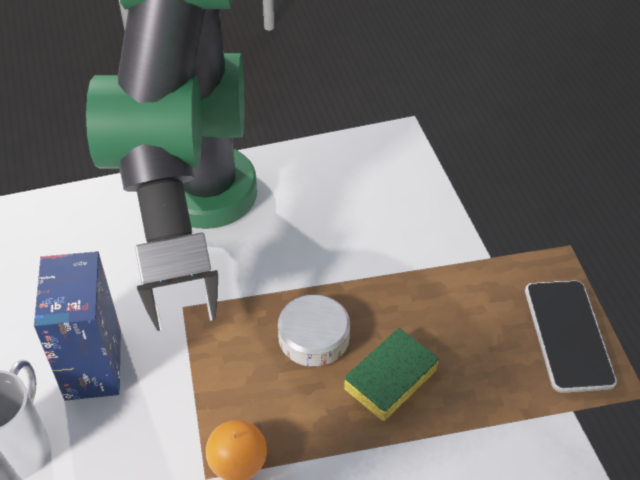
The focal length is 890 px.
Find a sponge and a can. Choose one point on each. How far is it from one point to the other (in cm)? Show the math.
Sponge: pixel (391, 373), depth ≈ 101.3 cm
Can: pixel (314, 330), depth ≈ 104.0 cm
Difference across the image ≈ 9.9 cm
Depth difference = 104.0 - 101.3 = 2.7 cm
Distance = √(difference across the image² + depth difference²) = √(9.9² + 2.7²) = 10.3 cm
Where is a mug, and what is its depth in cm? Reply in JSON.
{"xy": [27, 426], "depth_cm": 90.7}
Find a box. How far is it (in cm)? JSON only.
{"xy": [78, 325], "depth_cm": 91.1}
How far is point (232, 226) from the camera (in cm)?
118.9
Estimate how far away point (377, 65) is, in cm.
239.3
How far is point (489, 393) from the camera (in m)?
1.03
